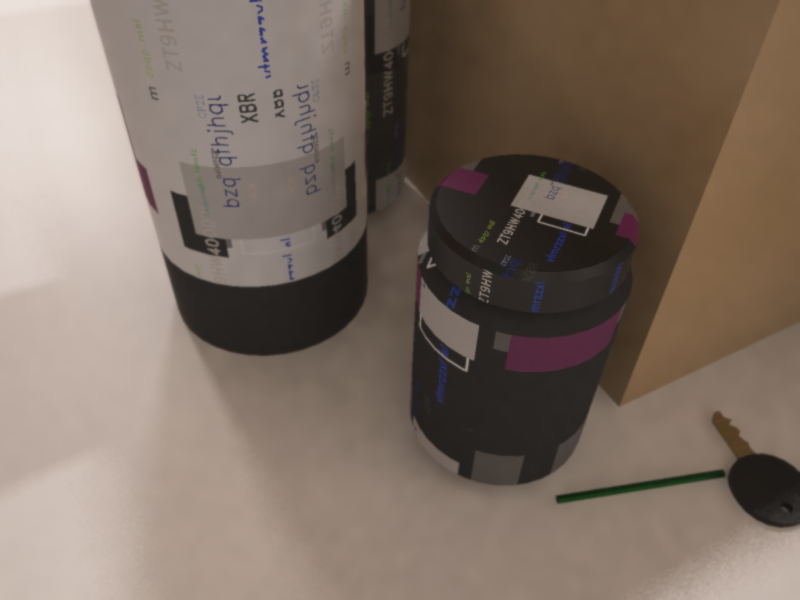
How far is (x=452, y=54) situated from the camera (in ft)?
0.996

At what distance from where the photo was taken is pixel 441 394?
0.223 meters

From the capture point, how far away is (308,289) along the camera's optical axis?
0.893 ft

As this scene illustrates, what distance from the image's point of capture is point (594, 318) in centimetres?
19.2

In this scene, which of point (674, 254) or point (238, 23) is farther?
point (674, 254)

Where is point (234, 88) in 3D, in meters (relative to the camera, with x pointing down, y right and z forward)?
(-0.064, -0.050, 0.207)

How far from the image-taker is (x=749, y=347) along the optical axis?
0.300 meters

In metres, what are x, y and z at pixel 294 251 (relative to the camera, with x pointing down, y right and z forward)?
(-0.018, -0.039, 0.256)

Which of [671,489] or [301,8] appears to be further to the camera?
[671,489]

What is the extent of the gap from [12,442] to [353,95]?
0.180 meters

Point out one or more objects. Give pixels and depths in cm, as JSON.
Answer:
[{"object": "key", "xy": [761, 480], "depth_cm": 24.9}]

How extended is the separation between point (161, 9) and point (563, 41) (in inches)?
5.16

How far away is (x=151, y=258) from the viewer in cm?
33.4

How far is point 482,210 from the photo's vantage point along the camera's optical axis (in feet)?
0.645

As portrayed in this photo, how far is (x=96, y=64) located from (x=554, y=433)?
1.383 feet

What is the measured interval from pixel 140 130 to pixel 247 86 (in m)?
0.046

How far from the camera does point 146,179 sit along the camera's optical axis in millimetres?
248
